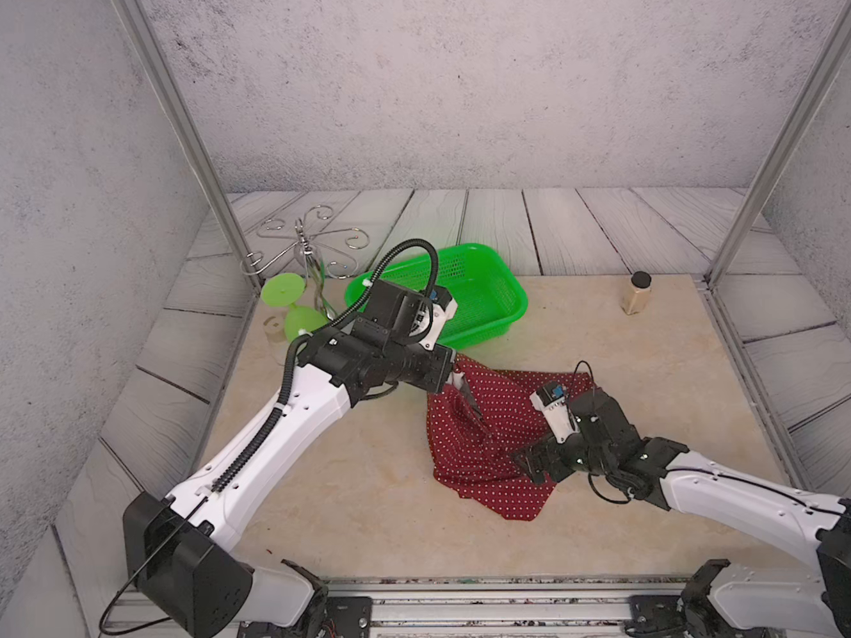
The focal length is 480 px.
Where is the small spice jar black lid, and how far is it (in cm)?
(633, 303), 112.4 cm
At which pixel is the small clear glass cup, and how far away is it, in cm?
(275, 330), 99.9 cm
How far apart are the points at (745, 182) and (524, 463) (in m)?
0.794
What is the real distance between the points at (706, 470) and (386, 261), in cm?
45.3
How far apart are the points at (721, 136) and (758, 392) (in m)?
0.559
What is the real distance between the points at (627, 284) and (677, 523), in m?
0.509
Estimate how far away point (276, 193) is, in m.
1.085
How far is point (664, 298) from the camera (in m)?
1.208
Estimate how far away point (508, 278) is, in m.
1.100
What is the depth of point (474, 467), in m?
0.879
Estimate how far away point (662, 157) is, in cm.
102.9
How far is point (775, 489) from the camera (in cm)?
50.8
